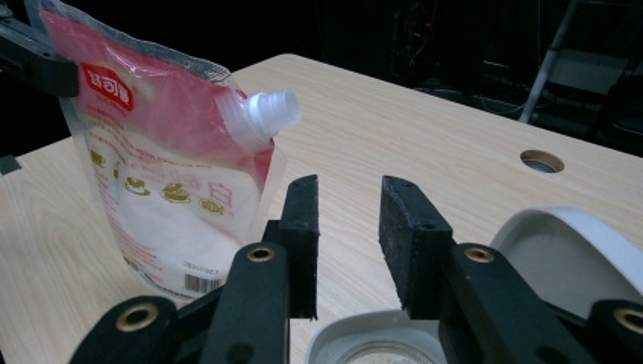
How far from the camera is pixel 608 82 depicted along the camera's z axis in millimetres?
1333

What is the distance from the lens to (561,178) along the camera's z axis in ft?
1.282

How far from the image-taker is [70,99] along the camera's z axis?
18.3 cm

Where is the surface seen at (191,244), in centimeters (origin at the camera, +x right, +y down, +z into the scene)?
(-8.2, 4.0, 20.9)

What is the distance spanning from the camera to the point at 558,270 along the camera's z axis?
0.377 feet

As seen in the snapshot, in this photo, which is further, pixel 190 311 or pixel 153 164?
pixel 153 164

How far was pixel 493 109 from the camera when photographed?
67.34 inches

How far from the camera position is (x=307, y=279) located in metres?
0.078

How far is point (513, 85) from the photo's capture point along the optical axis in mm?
1812

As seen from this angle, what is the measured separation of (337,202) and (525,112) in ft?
5.073

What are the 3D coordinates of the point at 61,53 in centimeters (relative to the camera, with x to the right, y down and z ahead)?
(-13.5, -6.6, 17.0)

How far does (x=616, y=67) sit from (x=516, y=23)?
515 mm

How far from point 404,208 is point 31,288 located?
361 mm

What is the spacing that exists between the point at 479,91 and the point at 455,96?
0.160 m

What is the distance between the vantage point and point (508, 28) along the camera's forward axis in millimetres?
1669

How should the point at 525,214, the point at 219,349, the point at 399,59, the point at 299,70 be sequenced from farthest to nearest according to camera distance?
the point at 399,59 → the point at 299,70 → the point at 525,214 → the point at 219,349

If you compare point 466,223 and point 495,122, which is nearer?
point 466,223

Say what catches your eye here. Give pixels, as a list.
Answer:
- spout [266,112]
